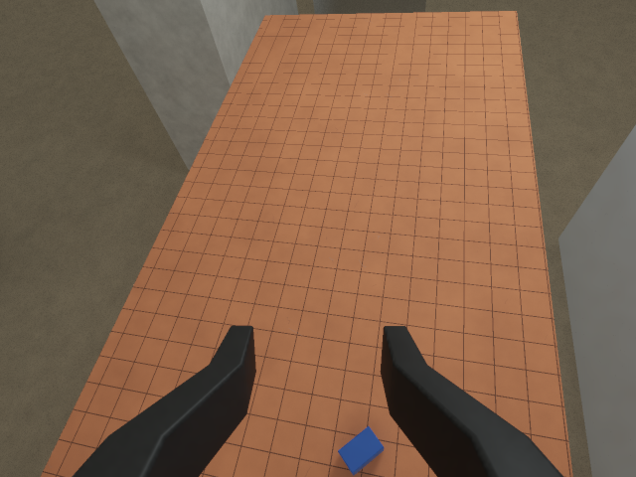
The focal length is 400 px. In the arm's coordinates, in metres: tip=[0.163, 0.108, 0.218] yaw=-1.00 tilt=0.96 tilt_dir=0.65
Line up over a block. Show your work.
Block: at (361, 450)
Going straight down, the gripper lands at: (357, 455)
Gap right in the image ≈ 0.004 m
Gap up in the image ≈ 0.004 m
Image right, in the arm's axes = (cos(yaw), sin(yaw)) = (cos(-1.00), sin(-1.00)) = (0.540, -0.841)
Image up, in the arm's axes = (-sin(yaw), cos(yaw)) = (0.841, 0.540)
Move = gap right × image right + gap up × image up = 0.004 × (0.540, -0.841) + 0.004 × (0.841, 0.540) = (0.006, -0.001) m
New position = tip + move = (0.163, 0.108) + (0.006, -0.001) = (0.169, 0.107) m
Distance to move = √(0.006² + (-0.001)²) = 0.006 m
Lined up already (within 0.02 m)? 0.006 < 0.02, so yes
